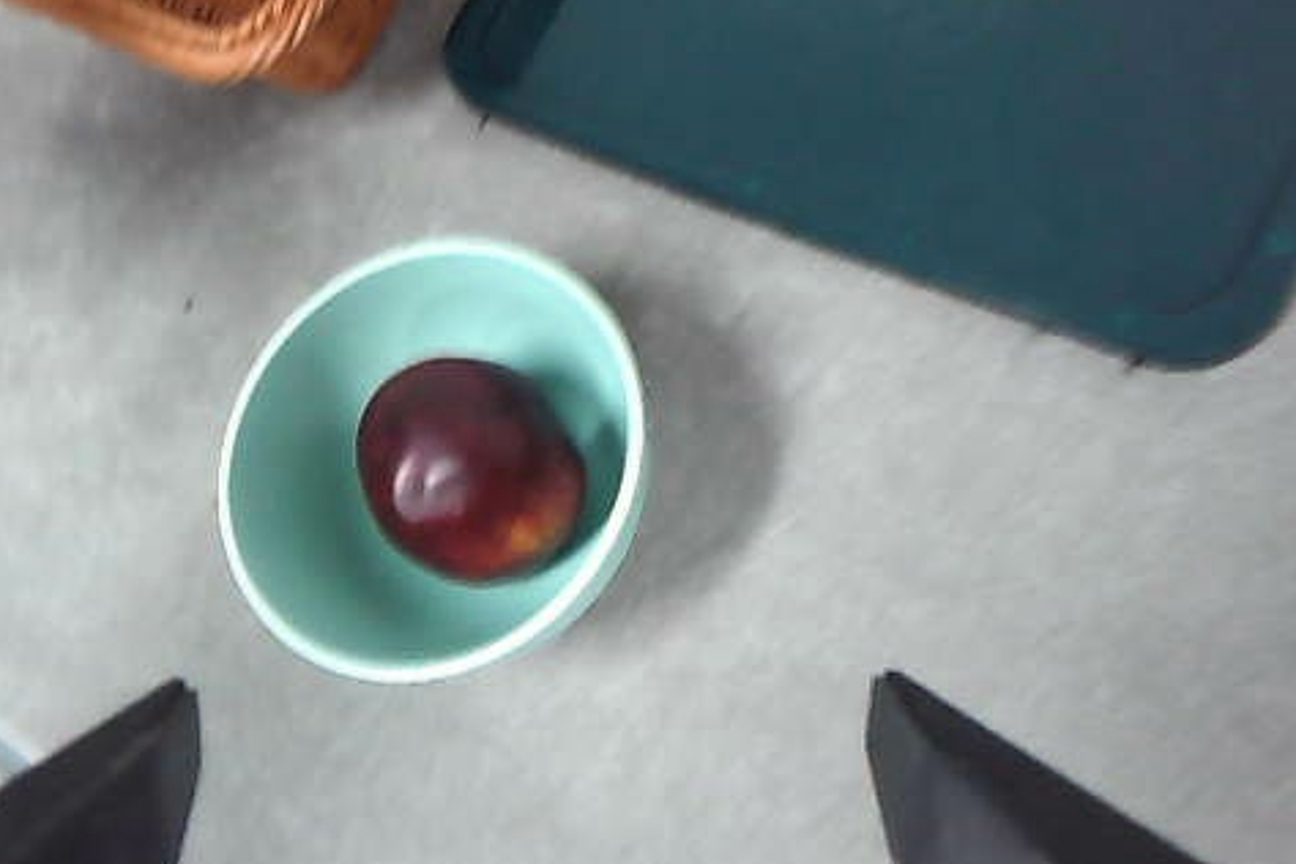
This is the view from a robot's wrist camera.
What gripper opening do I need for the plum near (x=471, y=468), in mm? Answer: 53 mm
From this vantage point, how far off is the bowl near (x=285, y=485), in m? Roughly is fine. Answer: 0.36 m
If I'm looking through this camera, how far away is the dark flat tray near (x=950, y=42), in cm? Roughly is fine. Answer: 36 cm
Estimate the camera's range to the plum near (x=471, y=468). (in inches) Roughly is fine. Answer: 12 in
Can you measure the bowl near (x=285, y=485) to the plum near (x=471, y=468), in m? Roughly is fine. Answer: 0.07 m
